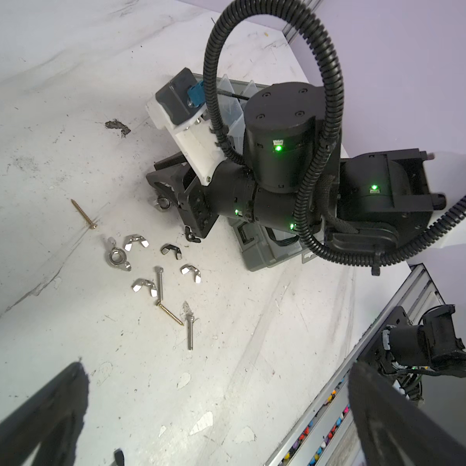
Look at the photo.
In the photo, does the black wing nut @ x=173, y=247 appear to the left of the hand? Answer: yes
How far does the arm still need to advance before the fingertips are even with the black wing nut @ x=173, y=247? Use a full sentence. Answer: Projected onto the approach axis, the distance from the fingertips to the black wing nut @ x=173, y=247 comes to 22.6 cm.
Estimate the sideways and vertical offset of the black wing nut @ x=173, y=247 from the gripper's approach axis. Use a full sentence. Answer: Aligning the claw with the black wing nut @ x=173, y=247 in the end effector's frame takes 5.7 cm left and 8.1 cm down.
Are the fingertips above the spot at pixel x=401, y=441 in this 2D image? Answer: Yes.
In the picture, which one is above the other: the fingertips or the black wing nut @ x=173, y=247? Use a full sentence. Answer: The black wing nut @ x=173, y=247 appears above the fingertips in the picture.
